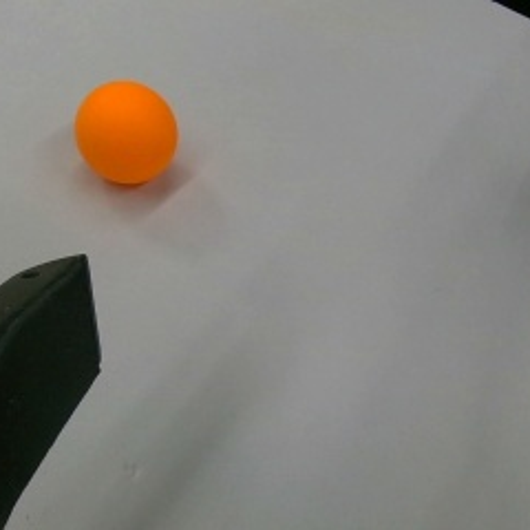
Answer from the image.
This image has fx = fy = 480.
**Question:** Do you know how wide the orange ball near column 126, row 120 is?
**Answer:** 0.038 meters

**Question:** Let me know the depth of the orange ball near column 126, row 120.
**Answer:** 0.180 meters

